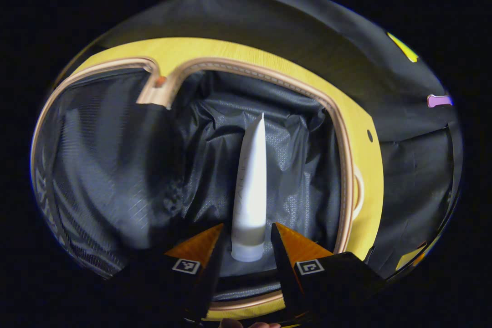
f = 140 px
What width must the gripper clear to close on the white tube near [248, 222]? Answer: approx. 2.8 centimeters
How far is the white tube near [248, 222] from me, looking through this camera? Answer: approx. 12.1 centimeters
